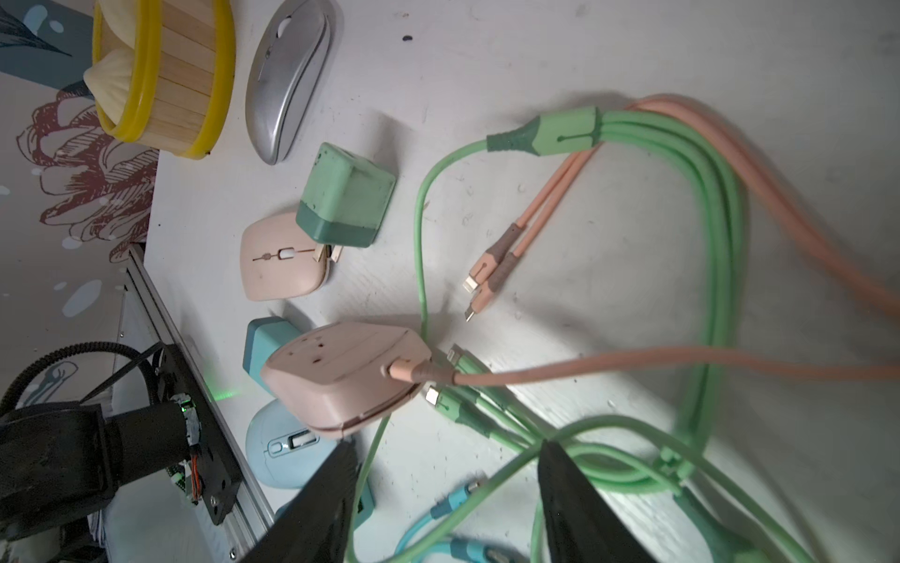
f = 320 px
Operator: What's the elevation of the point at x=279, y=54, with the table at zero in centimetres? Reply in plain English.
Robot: It's 2.3 cm up.
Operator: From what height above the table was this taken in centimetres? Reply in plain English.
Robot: It's 14.3 cm up.
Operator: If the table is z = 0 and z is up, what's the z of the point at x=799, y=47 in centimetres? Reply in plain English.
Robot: It's 0.0 cm up.
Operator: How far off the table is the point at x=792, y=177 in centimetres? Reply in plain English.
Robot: It's 0.0 cm up.
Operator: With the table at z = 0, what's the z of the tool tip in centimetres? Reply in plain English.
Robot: The tips are 6.4 cm up.
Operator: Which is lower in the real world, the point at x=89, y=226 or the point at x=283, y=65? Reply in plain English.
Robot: The point at x=283, y=65 is lower.
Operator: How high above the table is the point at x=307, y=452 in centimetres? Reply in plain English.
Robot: It's 2.7 cm up.
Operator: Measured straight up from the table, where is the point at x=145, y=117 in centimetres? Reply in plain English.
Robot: It's 5.3 cm up.
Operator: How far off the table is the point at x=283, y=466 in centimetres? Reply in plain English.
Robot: Its height is 3.3 cm.
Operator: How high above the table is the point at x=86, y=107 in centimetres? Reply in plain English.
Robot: It's 5.4 cm up.
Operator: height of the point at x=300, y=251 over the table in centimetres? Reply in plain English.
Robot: It's 1.8 cm up.
